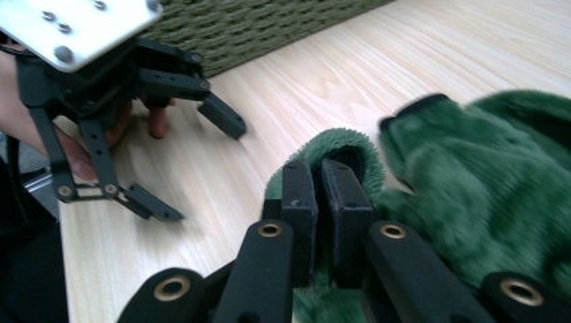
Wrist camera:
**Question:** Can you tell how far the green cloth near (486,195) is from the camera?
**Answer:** approx. 0.143 meters

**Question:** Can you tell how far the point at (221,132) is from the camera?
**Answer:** approx. 0.256 meters

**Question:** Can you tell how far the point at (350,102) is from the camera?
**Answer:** approx. 0.254 meters

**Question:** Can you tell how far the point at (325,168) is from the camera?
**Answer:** approx. 0.099 meters

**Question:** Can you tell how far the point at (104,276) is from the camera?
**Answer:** approx. 0.195 meters

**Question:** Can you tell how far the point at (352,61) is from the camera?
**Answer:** approx. 0.286 meters

